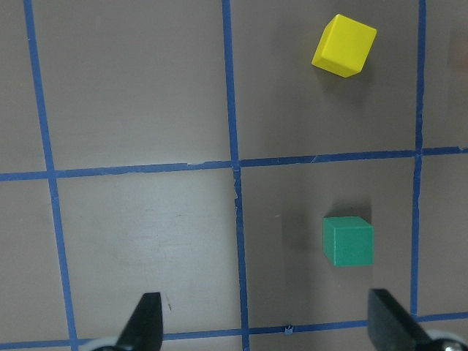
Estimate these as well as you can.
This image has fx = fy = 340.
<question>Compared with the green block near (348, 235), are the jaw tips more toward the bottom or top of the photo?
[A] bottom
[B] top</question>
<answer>A</answer>
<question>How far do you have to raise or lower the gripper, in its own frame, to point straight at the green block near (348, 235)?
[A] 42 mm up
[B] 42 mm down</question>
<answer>B</answer>
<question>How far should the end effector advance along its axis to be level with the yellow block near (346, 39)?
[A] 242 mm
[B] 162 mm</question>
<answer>A</answer>
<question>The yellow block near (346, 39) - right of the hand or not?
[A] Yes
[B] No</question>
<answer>A</answer>
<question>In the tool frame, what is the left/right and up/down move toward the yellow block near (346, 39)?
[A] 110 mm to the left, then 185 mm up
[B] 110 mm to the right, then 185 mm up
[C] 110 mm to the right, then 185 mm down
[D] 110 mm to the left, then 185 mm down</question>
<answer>B</answer>
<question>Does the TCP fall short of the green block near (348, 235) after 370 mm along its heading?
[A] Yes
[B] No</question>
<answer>B</answer>
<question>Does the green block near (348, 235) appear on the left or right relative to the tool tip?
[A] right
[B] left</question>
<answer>A</answer>
